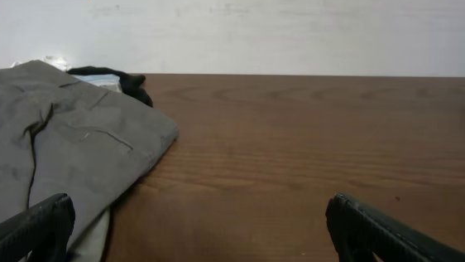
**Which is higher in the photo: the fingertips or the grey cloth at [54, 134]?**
The grey cloth at [54, 134].

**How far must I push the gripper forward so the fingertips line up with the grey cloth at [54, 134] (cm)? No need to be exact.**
23 cm.

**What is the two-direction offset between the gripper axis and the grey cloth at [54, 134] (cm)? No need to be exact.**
Left 19 cm; down 10 cm.

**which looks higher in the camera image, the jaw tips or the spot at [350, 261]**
The jaw tips.

